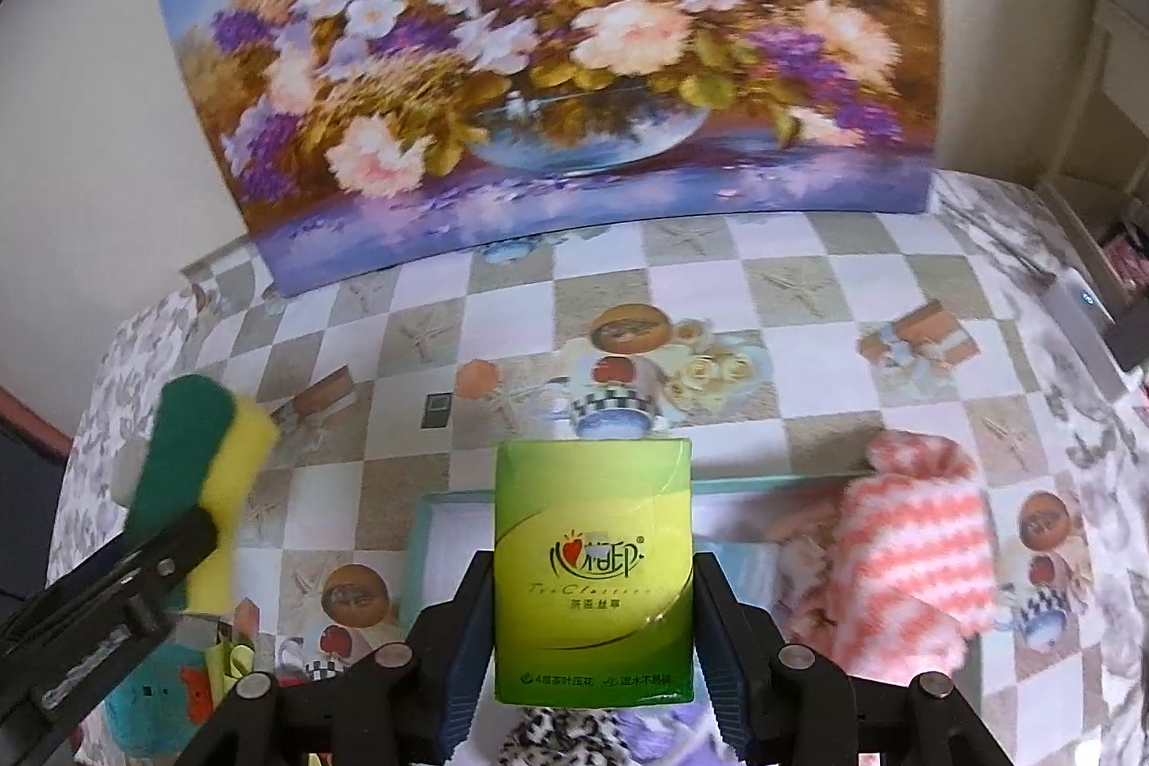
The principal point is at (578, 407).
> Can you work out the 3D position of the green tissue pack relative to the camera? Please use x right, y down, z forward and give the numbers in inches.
(0.1, 1.2, 4.1)
